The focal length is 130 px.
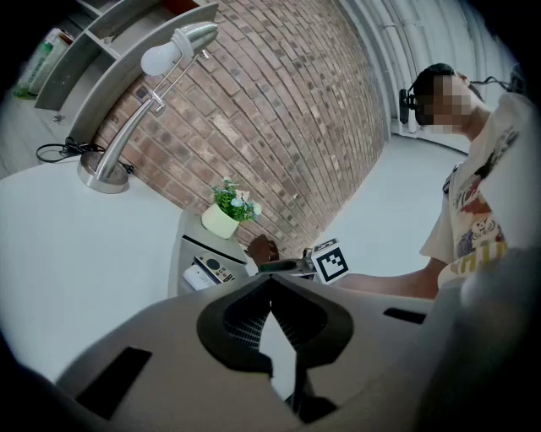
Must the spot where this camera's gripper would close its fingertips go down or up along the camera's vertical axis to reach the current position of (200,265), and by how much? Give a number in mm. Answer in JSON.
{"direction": "down", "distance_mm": 71}

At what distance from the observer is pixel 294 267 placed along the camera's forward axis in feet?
0.915

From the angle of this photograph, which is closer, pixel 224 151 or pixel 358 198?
pixel 224 151

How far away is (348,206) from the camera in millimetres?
1034

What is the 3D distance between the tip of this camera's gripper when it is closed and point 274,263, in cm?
22.1

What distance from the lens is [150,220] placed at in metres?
0.266

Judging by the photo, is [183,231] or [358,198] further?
[358,198]

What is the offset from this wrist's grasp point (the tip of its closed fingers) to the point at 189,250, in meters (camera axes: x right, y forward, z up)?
(-0.213, 0.184, -0.041)

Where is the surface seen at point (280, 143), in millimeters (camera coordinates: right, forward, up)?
(49, 534, 318)

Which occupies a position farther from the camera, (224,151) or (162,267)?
(224,151)

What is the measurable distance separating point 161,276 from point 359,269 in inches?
41.26

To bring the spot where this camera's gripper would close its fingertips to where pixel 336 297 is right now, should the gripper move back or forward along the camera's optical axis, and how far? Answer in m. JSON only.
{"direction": "back", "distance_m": 0.047}

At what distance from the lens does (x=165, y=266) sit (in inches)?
8.30

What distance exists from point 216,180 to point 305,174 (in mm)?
466

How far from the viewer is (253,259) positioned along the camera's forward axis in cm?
62.1

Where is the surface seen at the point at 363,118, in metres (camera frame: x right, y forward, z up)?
(0.730, 0.714, 0.739)

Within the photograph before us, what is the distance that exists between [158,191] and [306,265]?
54.2cm

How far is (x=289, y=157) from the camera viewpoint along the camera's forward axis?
58.7 centimetres

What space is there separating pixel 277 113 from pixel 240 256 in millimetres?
595

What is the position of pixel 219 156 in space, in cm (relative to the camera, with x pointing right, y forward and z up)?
(-18.9, 44.4, 21.9)

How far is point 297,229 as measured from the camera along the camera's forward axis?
2.822ft

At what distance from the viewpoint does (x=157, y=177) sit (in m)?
0.364

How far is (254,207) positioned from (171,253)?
257 millimetres

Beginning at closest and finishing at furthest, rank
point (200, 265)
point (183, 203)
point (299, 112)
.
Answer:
point (200, 265) → point (183, 203) → point (299, 112)

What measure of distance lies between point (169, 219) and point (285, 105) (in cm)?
63.5

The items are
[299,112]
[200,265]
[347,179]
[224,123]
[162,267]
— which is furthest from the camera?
[347,179]

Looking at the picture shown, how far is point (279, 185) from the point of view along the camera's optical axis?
2.073ft
